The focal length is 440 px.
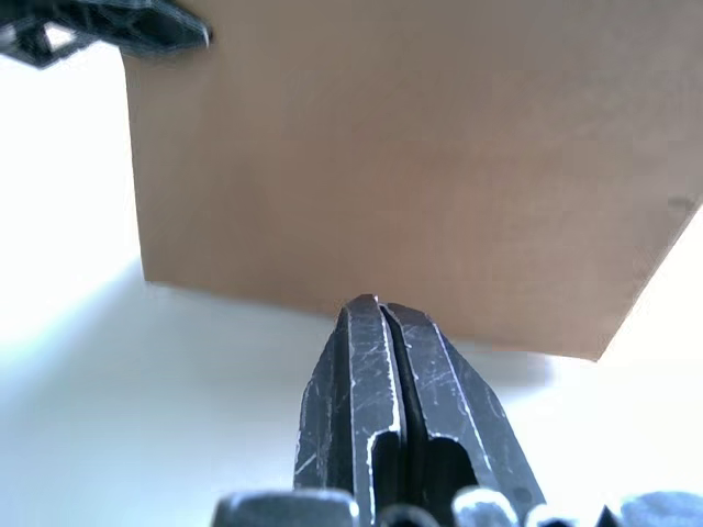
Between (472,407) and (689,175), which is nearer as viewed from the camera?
(472,407)

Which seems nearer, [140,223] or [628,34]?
[628,34]

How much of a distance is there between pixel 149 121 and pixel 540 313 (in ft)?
0.490

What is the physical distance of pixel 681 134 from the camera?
109 millimetres

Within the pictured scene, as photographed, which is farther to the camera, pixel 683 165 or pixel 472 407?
pixel 683 165

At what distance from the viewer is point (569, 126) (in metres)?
0.115

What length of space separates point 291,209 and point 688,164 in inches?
4.47

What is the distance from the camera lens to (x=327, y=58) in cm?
12.1

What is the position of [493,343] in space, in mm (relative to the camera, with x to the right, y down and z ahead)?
(53, 29, 155)

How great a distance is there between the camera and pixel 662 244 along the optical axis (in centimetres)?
12.6

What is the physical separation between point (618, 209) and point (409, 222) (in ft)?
0.198

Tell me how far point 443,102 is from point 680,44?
0.179ft

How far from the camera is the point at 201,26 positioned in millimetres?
130

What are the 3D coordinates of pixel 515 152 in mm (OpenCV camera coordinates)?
(48, -31, 121)

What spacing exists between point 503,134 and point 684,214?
0.184 feet

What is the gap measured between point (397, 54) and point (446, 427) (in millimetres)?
97

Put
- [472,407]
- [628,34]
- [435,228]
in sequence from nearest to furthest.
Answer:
1. [472,407]
2. [628,34]
3. [435,228]

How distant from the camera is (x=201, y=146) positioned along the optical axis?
0.146 metres

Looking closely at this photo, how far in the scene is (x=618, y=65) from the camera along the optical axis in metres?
0.104

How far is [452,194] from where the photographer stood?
132mm

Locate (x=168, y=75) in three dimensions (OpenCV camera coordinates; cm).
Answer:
(-5.7, -6.1, 13.9)

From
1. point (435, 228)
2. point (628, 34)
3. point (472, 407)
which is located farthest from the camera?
point (435, 228)

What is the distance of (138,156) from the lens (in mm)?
155
